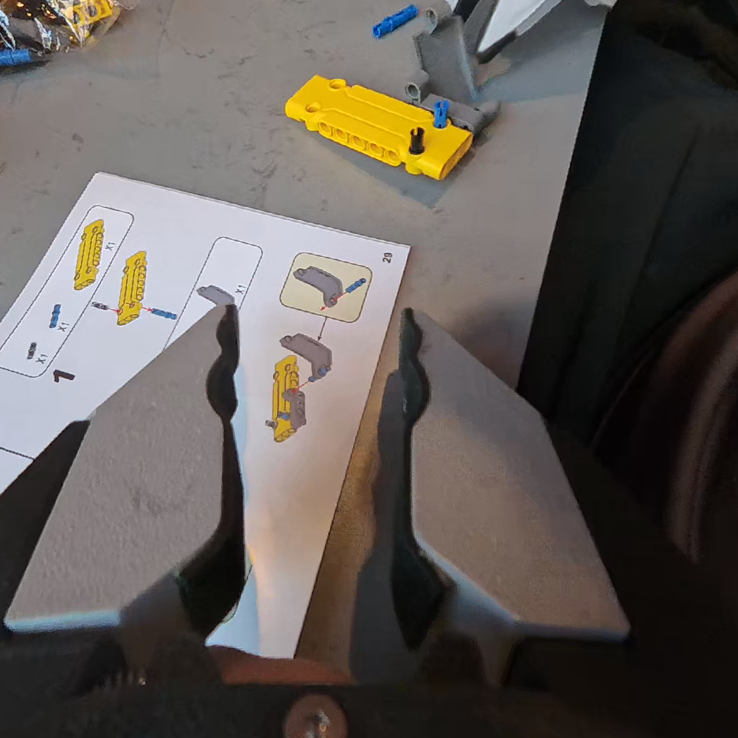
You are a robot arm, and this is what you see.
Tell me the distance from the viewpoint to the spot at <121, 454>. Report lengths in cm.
8.3

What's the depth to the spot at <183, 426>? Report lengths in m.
0.089

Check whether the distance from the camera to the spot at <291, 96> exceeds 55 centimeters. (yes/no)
No.

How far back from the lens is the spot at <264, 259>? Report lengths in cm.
18.9

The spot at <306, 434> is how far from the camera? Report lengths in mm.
165

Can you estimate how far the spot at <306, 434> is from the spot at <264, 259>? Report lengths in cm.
6.8

